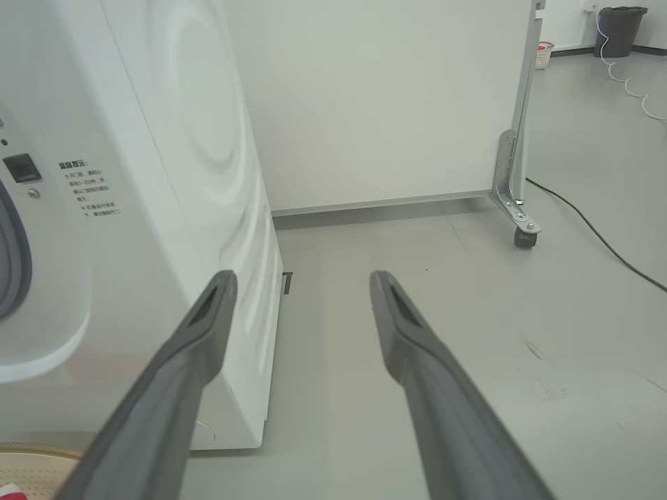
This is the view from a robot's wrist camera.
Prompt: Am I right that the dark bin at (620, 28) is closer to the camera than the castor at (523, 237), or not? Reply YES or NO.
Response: NO.

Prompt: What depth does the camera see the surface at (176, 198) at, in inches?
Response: 10.8

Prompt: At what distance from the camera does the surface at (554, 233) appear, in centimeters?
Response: 85.0

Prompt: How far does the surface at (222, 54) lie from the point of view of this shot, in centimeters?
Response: 45.1

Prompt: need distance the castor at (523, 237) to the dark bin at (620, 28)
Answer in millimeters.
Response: 1953

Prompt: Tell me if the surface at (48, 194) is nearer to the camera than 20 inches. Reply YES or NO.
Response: YES.

